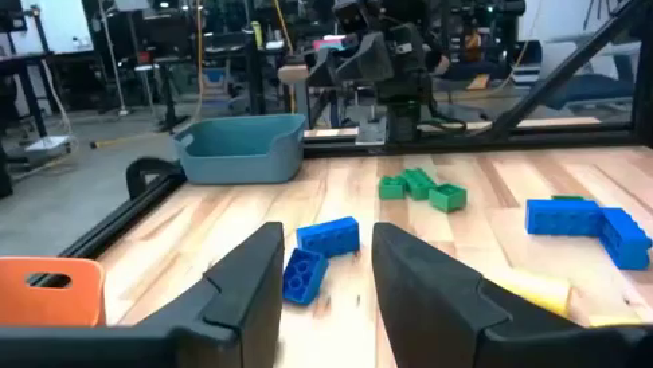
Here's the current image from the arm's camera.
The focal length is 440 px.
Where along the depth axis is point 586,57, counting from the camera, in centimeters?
69.6
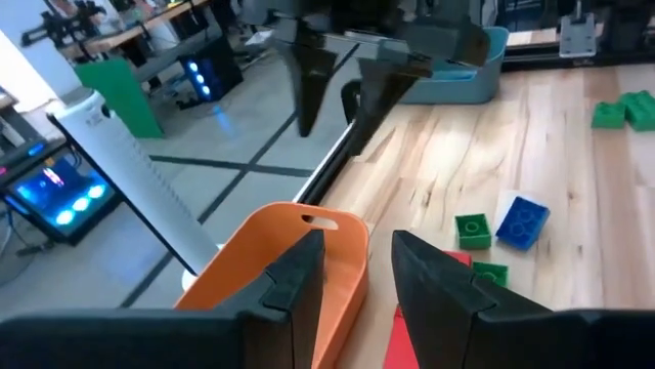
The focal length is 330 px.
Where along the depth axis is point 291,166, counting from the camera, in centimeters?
221.3
